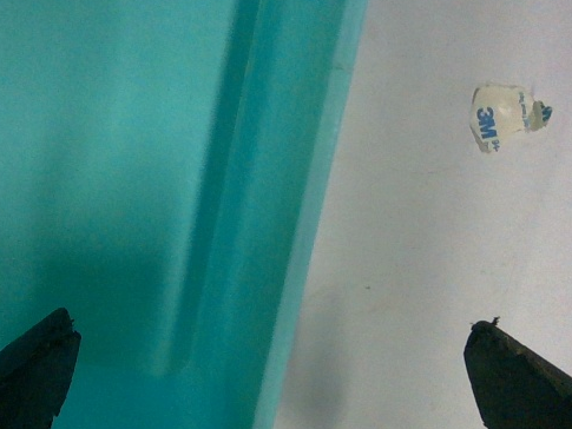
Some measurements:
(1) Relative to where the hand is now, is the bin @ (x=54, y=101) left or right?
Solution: left
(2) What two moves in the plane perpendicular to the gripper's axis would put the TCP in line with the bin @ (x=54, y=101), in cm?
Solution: left by 7.5 cm; up by 2.1 cm
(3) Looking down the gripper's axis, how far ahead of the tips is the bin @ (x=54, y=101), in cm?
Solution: 9.5 cm
